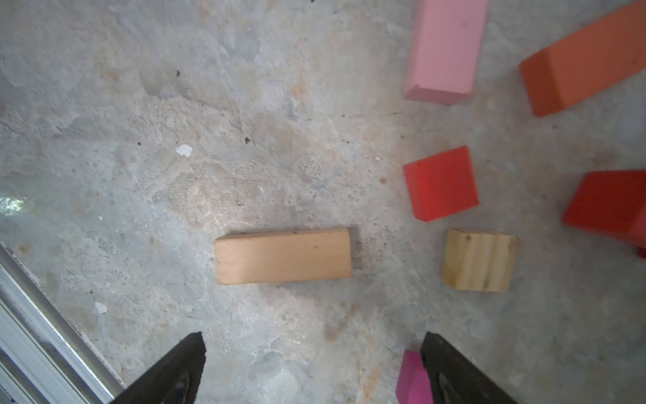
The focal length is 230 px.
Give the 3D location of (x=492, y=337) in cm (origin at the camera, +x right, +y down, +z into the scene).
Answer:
(11.5, 7.1, 14.3)

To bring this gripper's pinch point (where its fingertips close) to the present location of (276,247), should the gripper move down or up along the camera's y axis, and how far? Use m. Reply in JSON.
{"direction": "up", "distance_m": 0.035}

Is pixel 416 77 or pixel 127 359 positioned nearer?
pixel 416 77

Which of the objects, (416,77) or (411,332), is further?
(411,332)

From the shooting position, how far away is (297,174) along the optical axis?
0.440 feet

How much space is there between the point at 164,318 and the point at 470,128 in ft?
0.709

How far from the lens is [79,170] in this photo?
0.137 meters

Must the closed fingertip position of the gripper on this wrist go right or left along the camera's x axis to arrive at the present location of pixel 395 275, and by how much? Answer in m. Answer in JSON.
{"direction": "right", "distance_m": 0.053}

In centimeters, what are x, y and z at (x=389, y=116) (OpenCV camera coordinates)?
(4.4, -5.4, 12.8)

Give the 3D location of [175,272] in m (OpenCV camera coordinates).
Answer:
(-0.086, 0.032, 0.143)

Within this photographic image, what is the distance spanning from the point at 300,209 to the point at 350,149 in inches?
1.72

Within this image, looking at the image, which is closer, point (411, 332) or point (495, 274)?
point (495, 274)

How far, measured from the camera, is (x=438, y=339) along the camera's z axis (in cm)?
8.4

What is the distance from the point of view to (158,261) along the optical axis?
143 millimetres

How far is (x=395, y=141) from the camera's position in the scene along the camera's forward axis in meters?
0.130

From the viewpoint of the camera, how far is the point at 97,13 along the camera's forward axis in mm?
126

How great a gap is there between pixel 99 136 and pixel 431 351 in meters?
0.200

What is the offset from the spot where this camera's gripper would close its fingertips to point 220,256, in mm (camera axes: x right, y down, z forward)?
(-50, -31, 32)

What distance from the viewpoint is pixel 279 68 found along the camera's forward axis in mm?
127

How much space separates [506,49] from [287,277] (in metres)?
0.167

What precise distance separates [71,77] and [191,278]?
12.9 cm

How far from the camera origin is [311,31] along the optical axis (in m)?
0.124

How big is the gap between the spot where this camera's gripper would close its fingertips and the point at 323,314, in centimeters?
5.1

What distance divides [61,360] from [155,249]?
99 mm

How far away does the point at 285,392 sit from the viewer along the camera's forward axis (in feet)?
0.497
